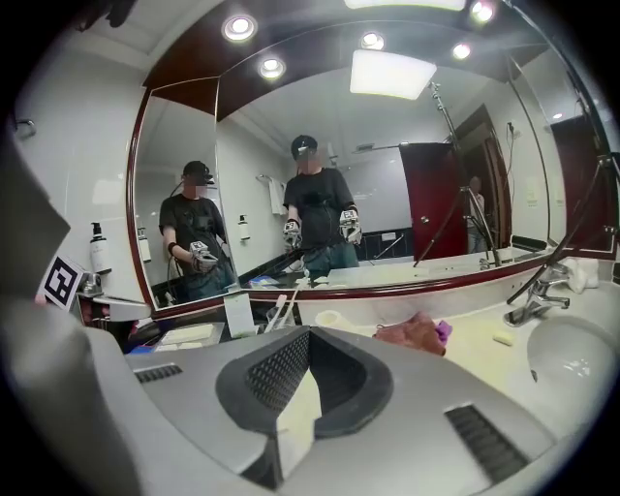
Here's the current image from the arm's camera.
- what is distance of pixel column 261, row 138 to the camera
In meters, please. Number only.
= 1.22
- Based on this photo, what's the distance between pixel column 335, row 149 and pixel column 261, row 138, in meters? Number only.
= 1.06
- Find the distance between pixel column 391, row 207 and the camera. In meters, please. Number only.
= 2.15
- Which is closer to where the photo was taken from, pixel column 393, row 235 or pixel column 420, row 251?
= pixel column 420, row 251
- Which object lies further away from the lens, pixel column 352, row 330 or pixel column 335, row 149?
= pixel column 335, row 149
